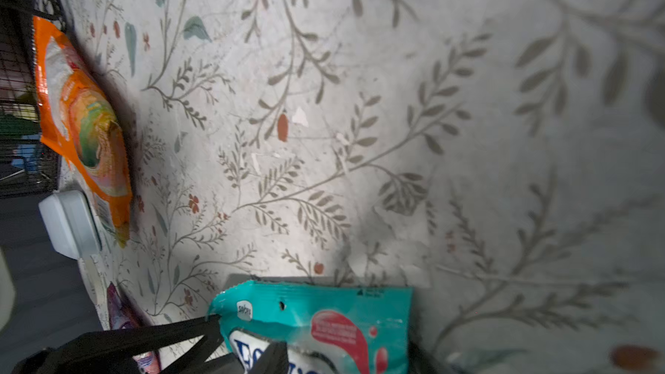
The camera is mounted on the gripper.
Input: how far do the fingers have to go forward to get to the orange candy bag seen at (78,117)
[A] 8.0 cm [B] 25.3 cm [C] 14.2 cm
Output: [C]
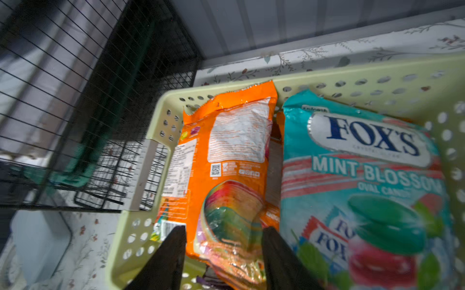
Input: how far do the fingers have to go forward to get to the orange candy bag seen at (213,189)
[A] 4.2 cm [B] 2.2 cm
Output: [A]
